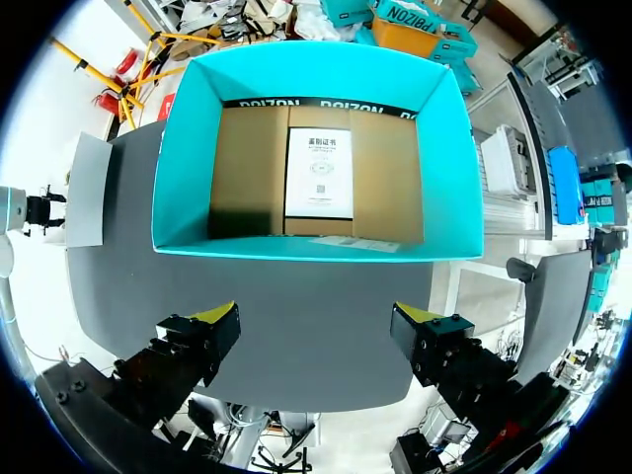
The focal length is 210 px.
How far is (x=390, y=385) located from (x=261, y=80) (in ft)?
2.15

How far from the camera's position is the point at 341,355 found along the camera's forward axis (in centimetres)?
35.3

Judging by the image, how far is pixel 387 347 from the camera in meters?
0.35

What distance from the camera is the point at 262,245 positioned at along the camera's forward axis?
0.25 m

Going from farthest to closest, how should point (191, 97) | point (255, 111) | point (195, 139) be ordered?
1. point (255, 111)
2. point (195, 139)
3. point (191, 97)

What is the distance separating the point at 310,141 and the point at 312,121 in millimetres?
42

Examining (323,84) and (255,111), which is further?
(255,111)

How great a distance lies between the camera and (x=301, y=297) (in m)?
0.35

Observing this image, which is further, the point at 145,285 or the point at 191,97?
the point at 145,285

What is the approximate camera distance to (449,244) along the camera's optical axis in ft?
0.88

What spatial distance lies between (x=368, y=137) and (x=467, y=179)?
19.5 centimetres

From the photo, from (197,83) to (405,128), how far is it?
381 millimetres

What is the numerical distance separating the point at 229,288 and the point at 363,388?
353 mm

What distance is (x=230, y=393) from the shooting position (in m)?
0.35

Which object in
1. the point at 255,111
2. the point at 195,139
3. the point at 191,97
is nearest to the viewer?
the point at 191,97

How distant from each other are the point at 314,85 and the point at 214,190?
25.4 centimetres

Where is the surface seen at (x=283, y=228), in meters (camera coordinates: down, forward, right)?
(-0.010, 0.348, -0.056)

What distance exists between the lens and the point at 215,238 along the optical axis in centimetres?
34.4

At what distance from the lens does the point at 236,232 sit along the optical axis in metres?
0.35

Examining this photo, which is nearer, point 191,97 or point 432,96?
point 191,97

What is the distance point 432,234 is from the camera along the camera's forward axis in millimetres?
319

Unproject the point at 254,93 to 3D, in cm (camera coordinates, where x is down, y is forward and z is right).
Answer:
(-25.2, 29.9, -11.2)

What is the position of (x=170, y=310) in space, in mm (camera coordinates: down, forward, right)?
(163, 346, -316)
